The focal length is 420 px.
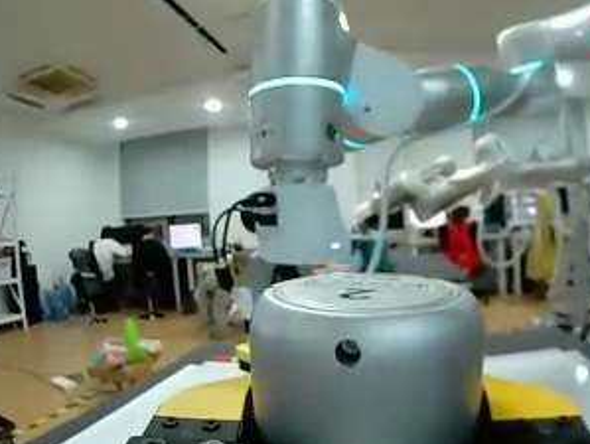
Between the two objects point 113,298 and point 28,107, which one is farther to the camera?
point 113,298

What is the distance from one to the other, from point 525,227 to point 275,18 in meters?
4.841

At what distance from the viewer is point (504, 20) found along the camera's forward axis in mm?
2929

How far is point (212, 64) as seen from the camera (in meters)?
3.820

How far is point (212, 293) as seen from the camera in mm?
3774

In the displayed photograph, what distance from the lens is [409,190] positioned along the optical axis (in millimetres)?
1599

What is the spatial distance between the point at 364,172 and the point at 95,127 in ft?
11.567

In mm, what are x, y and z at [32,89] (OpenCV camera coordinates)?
(-2946, -1348, 3763)

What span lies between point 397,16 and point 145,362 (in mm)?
3168

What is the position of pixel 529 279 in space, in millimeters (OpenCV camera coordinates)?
(2658, 696, 4227)

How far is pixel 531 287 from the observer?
4.238 m

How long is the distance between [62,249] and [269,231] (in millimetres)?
5367

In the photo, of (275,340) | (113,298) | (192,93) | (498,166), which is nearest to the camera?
(275,340)

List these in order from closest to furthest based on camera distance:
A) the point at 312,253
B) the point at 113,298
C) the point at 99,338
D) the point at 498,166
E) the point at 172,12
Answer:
the point at 312,253, the point at 498,166, the point at 172,12, the point at 99,338, the point at 113,298

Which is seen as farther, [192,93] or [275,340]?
[192,93]

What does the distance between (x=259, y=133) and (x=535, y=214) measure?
457.8 centimetres

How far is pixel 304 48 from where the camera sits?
1.277 feet

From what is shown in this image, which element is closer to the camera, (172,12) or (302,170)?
(302,170)

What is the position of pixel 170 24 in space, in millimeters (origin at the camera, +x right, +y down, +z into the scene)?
(-1057, -1539, 2995)

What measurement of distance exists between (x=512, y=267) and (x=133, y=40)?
4595 mm

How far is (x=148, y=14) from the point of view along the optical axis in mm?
2790

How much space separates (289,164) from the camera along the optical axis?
40.0 centimetres

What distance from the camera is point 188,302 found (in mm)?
5101
